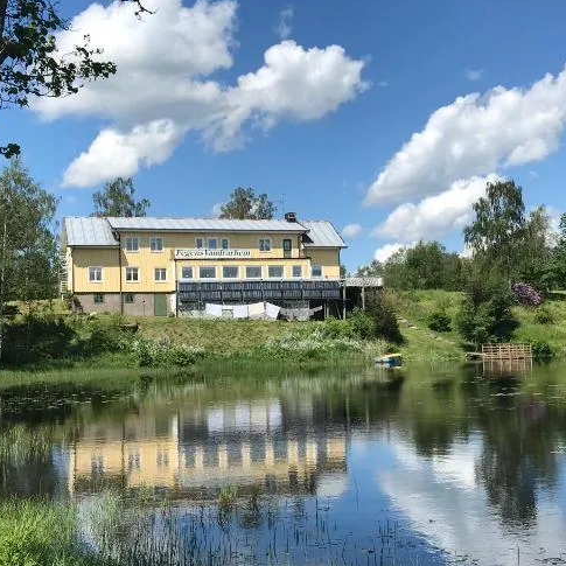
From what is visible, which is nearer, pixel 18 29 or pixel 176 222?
pixel 18 29

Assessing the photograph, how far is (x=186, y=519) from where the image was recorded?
13.0m

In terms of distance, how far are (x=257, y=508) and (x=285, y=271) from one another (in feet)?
169

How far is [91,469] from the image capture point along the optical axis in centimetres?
1808

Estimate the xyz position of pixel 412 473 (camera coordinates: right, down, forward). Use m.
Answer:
(2.95, 4.34, 16.82)

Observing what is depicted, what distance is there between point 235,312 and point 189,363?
11.7 meters

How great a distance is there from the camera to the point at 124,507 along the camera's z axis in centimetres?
1392

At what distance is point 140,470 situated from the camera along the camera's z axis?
17771 mm

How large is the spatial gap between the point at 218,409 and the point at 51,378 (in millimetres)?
16213

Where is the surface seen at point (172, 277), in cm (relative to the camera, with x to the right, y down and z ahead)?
(-936, -49, 6298)

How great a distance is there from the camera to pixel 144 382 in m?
40.7

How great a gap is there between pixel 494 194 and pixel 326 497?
6531cm

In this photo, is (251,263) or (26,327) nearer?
(26,327)

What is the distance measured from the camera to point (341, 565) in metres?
10.5

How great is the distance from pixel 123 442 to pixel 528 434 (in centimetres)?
1179

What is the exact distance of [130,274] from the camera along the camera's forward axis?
6234 centimetres

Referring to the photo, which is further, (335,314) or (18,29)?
(335,314)

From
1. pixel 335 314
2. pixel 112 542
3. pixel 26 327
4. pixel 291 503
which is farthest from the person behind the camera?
pixel 335 314

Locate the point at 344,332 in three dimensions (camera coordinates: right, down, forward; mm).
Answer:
(4671, 3705, 55925)

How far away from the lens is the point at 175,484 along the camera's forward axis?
1609cm

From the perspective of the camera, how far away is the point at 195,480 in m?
16.5

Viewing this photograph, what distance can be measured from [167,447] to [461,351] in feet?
128

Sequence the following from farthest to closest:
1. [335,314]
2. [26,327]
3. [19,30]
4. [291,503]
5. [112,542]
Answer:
[335,314] > [26,327] > [291,503] > [112,542] > [19,30]
